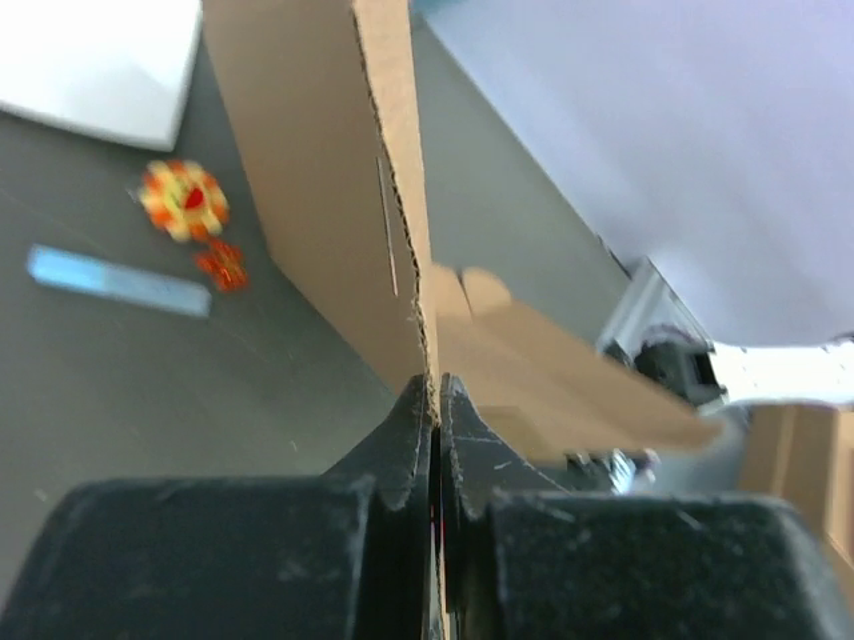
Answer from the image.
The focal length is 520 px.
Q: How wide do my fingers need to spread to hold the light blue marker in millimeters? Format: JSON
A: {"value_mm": 25}
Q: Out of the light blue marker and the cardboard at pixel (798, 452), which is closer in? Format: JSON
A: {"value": "light blue marker"}
